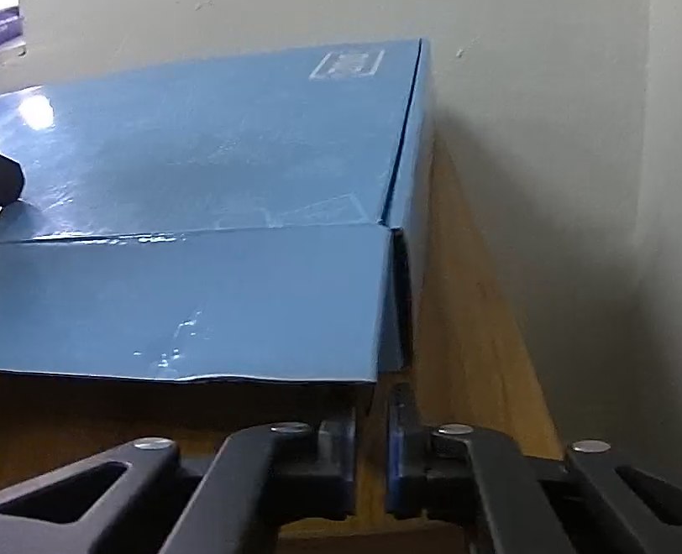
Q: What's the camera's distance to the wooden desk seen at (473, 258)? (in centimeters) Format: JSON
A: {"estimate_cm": 24.9}
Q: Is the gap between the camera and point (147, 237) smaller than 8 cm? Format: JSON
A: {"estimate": false}
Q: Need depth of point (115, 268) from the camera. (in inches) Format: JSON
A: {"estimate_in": 6.8}
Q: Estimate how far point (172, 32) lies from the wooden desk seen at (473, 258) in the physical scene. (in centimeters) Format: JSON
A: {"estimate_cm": 38.5}
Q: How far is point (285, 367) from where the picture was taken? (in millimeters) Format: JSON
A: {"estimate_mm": 137}
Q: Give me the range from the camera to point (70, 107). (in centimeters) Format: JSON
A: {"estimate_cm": 33.1}
